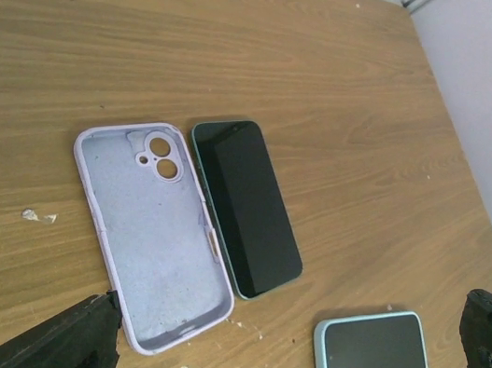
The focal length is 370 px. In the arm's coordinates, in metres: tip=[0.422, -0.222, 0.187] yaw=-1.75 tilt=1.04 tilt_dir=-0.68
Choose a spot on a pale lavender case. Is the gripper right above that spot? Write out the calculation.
Pale lavender case: at (158, 238)
Going straight down, the gripper lands at: (107, 333)
Error right in the image ≈ 0.022 m
Error up in the image ≈ 0.062 m
Image right, in the arm's axes = (cos(yaw), sin(yaw)) = (cos(-1.75), sin(-1.75)) = (-0.178, -0.984)
Image up, in the arm's axes = (-sin(yaw), cos(yaw)) = (0.984, -0.178)
Move = error right × image right + error up × image up = 0.022 × (-0.178, -0.984) + 0.062 × (0.984, -0.178) = (0.057, -0.033) m
Target = tip + move = (0.422, -0.222) + (0.057, -0.033) = (0.479, -0.255) m
Distance to move = √(0.057² + (-0.033)²) = 0.066 m
Lined up (within 0.02 m)? 0.066 ≥ 0.02, so no
